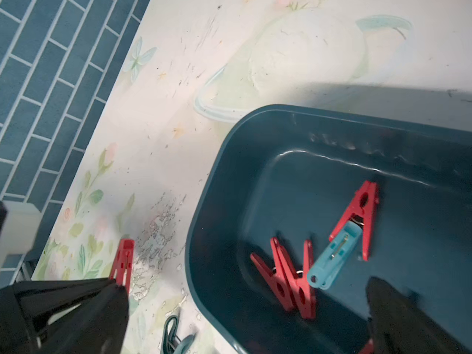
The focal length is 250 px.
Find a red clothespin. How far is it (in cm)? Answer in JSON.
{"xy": [358, 213], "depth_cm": 19.9}
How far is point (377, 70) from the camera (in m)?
0.237
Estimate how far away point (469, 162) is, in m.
0.143
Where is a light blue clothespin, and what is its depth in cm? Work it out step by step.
Location: (326, 269)
Endpoints: (313, 286), (358, 225)
Size in pixels = sqrt((358 - 313)**2 + (286 - 225)**2) = 76 px
Actual size ~ 5.7 cm
Depth = focal length * actual size / size in pixels = 250 * 5.7 / 76 = 18.8 cm
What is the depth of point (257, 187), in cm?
26.4
